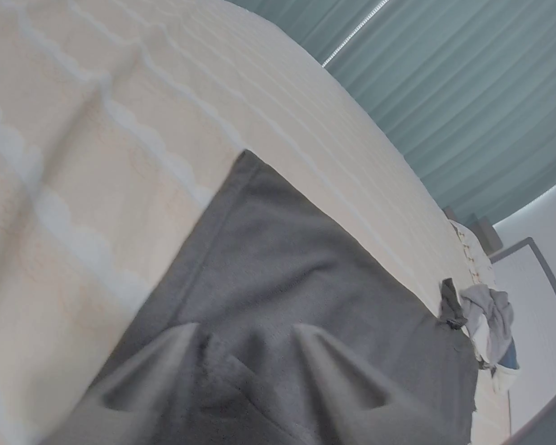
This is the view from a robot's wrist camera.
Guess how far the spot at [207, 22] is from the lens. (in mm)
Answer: 334 millimetres
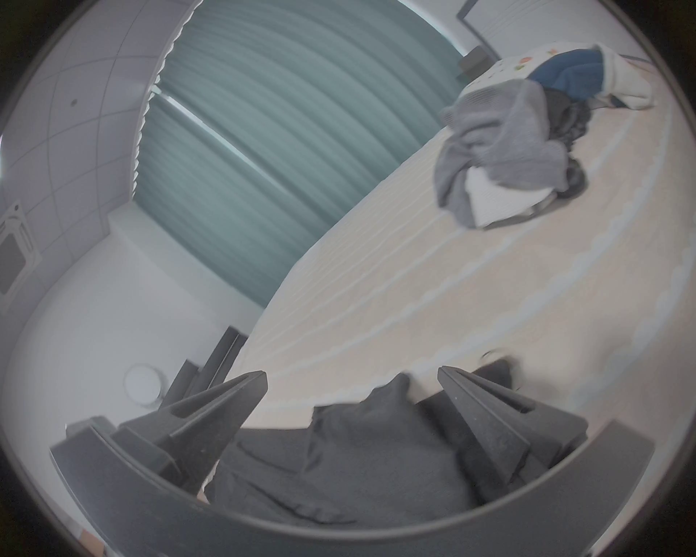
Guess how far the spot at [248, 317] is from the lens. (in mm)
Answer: 2317 millimetres
